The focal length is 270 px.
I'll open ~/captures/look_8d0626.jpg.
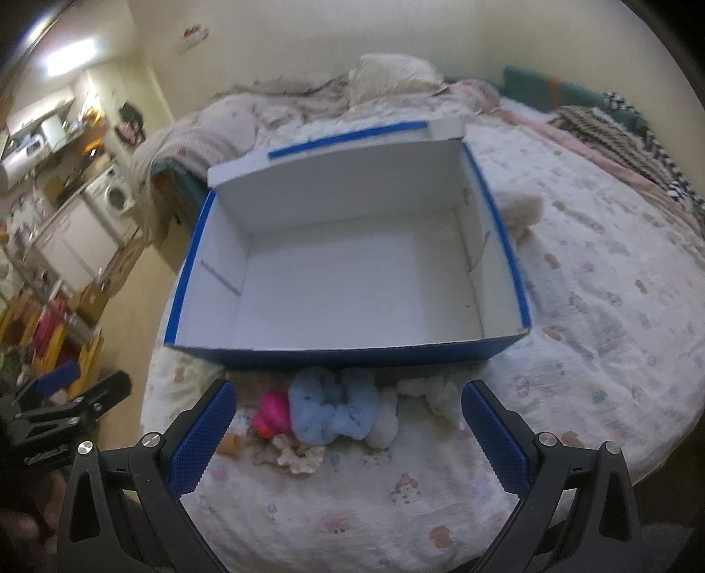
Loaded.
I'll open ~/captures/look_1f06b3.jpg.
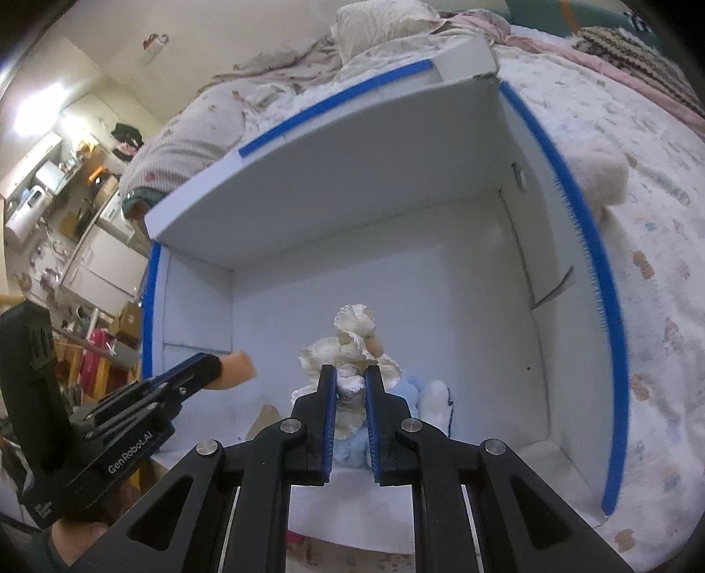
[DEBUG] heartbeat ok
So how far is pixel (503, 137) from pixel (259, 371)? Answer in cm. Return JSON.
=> {"estimate_cm": 30.8}
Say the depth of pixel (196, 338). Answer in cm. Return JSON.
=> {"estimate_cm": 26.2}
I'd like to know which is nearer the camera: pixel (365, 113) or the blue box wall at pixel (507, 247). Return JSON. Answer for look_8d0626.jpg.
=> {"estimate": "blue box wall at pixel (507, 247)"}
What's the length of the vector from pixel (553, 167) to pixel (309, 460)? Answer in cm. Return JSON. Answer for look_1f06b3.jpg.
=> {"estimate_cm": 14.6}
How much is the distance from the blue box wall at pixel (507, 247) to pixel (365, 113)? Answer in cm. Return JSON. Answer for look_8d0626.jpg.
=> {"estimate_cm": 92.8}
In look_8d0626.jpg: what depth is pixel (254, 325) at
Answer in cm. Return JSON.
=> {"estimate_cm": 35.2}
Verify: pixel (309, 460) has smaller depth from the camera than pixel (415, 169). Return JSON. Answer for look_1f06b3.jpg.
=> {"estimate": true}
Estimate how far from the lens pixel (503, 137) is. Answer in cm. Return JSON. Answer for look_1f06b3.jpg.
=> {"estimate_cm": 13.2}
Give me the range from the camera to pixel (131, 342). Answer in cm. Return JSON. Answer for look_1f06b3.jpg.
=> {"estimate_cm": 159.4}
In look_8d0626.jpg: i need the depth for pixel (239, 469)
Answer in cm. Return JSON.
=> {"estimate_cm": 23.8}
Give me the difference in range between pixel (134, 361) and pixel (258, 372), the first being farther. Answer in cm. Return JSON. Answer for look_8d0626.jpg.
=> {"estimate_cm": 73.4}
